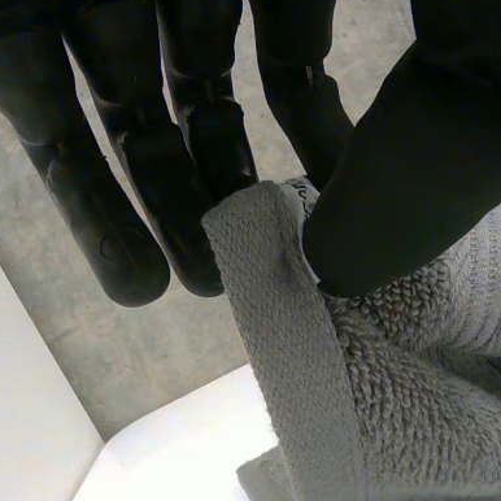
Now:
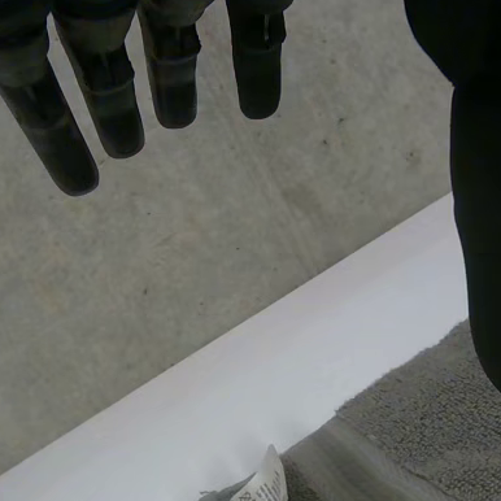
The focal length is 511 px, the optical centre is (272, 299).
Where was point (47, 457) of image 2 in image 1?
[218, 389]
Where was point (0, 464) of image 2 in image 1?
[173, 391]
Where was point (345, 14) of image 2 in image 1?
out of view
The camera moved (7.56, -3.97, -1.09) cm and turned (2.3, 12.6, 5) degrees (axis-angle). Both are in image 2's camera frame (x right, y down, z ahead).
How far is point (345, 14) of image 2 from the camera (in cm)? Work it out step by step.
In image 1: out of view, so can't triangulate
Depth ~ 68.3 cm
